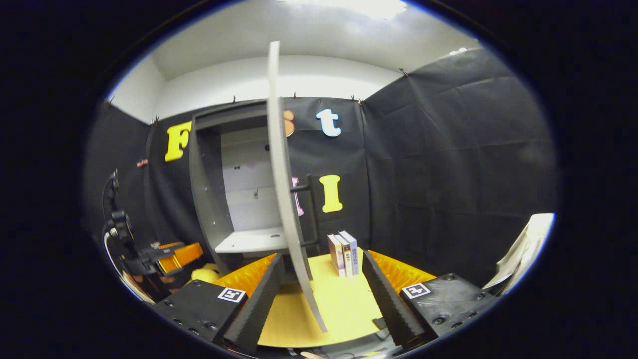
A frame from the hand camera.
<question>I wonder if pixel x=254, y=151 is further away from the camera than pixel x=400, y=171. Reply YES or NO.</question>
<answer>NO</answer>
<question>Pixel x=229, y=171: more than 2 m from the lens or not? Reply YES or NO.</question>
<answer>NO</answer>
<question>If you measured straight from pixel x=188, y=145 to pixel x=424, y=125 with a ruler, what would you get?</question>
<answer>1.527 m</answer>
<question>Which has the larger depth value, pixel x=424, y=125 or pixel x=188, y=145?</question>
<answer>Pixel x=188, y=145</answer>
